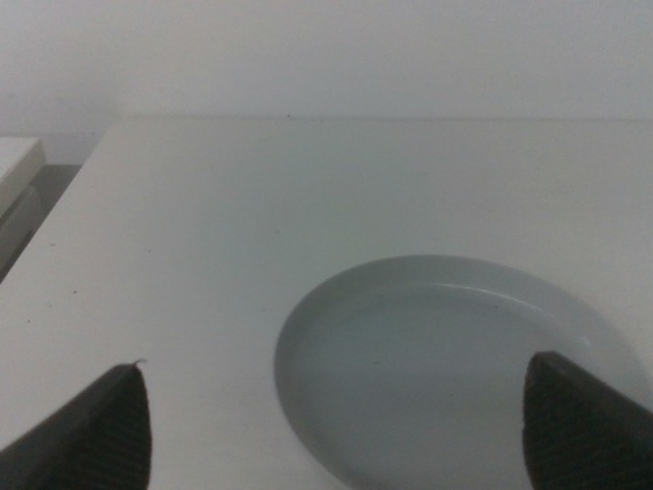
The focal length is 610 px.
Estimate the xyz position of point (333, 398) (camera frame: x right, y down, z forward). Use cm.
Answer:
(0.4, 7.6, 30.6)

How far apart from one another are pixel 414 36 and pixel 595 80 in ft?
0.59

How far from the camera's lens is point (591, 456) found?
0.09m

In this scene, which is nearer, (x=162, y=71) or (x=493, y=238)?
(x=493, y=238)

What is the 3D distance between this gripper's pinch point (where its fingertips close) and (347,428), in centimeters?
18.2

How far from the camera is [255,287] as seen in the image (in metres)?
0.38

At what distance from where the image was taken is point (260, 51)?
1.885ft

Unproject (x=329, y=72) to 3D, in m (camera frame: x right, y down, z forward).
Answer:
(0.003, -0.164, 0.587)

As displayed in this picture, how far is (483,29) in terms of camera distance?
1.858 ft

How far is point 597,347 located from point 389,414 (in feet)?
0.39

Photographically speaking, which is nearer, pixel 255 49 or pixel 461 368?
pixel 461 368

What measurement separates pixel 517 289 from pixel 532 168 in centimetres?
18.8

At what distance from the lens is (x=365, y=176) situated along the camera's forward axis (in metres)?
0.50

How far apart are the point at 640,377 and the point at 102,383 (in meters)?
0.28

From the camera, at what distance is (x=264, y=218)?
450mm

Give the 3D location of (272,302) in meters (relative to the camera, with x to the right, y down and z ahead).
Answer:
(-0.032, 0.035, 0.370)

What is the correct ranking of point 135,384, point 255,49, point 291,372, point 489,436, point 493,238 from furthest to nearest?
point 255,49, point 493,238, point 291,372, point 489,436, point 135,384

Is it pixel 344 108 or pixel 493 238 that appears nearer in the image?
pixel 493 238

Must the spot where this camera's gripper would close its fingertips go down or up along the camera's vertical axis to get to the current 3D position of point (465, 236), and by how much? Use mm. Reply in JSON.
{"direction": "up", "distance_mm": 35}

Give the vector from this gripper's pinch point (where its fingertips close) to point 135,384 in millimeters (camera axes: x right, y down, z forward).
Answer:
(-37, -5, -10)

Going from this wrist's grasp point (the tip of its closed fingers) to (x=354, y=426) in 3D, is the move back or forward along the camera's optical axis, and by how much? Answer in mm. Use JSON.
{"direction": "forward", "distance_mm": 173}

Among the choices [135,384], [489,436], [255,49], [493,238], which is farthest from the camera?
[255,49]

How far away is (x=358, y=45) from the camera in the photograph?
57.3 centimetres

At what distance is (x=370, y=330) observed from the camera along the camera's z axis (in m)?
0.35

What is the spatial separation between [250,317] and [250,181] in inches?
6.62

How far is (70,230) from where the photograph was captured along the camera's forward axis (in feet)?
1.43

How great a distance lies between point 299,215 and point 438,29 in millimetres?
242
